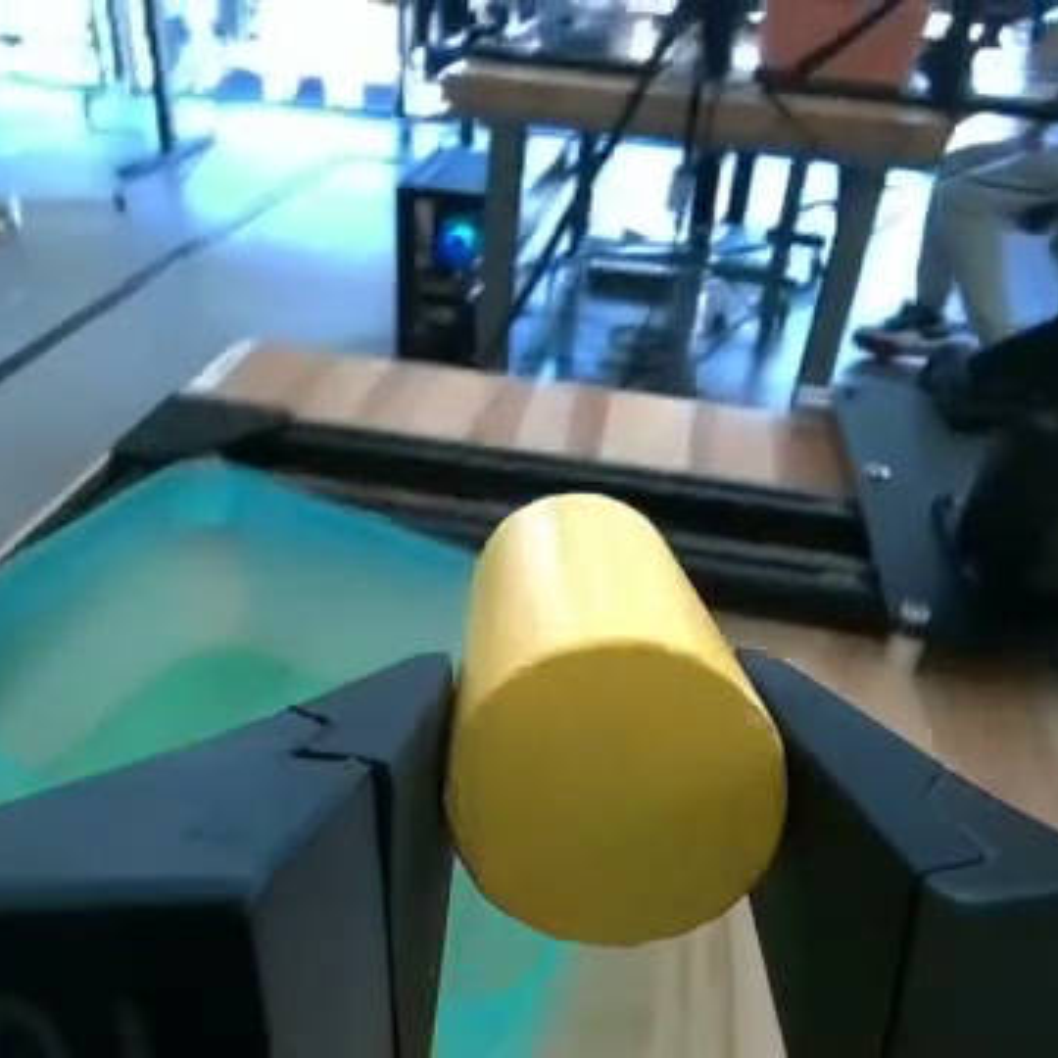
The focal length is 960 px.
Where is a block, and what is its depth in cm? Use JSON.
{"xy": [612, 721], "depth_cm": 8.4}
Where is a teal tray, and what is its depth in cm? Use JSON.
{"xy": [180, 633], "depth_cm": 31.5}
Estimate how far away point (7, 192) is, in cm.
338.6
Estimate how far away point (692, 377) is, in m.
2.21
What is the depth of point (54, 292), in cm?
276.5
